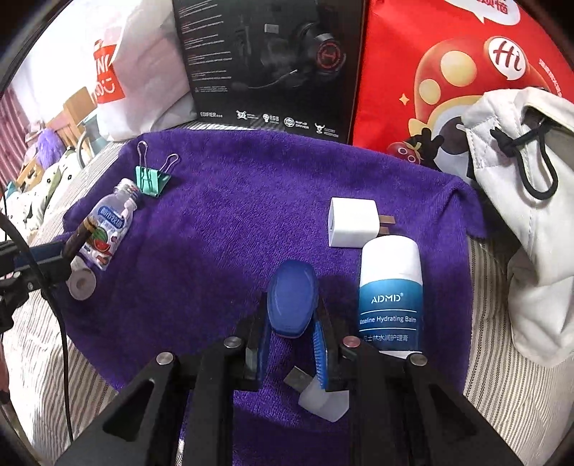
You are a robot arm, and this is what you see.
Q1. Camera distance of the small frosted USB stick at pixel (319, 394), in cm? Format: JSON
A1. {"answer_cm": 8}

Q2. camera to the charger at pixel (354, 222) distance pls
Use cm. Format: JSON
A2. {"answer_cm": 13}

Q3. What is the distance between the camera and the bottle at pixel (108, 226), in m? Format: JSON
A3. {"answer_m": 0.14}

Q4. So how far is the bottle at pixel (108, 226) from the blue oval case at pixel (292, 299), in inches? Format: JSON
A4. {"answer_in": 6}

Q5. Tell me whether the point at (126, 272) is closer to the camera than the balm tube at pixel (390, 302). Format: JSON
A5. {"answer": false}

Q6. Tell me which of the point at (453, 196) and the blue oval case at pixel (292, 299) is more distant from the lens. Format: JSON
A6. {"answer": "point at (453, 196)"}

